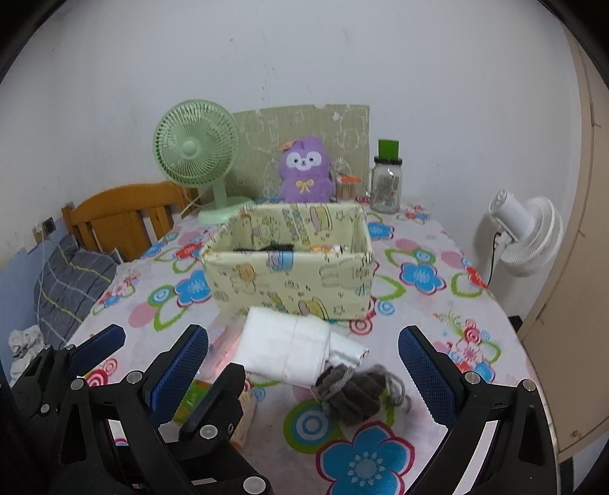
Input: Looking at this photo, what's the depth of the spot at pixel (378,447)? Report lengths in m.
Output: 0.150 metres
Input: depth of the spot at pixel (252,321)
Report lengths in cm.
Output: 23.4 centimetres
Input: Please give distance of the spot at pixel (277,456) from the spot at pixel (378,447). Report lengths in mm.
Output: 89 millimetres
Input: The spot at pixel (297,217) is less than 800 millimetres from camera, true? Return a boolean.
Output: true
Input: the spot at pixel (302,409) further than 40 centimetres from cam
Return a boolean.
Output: false
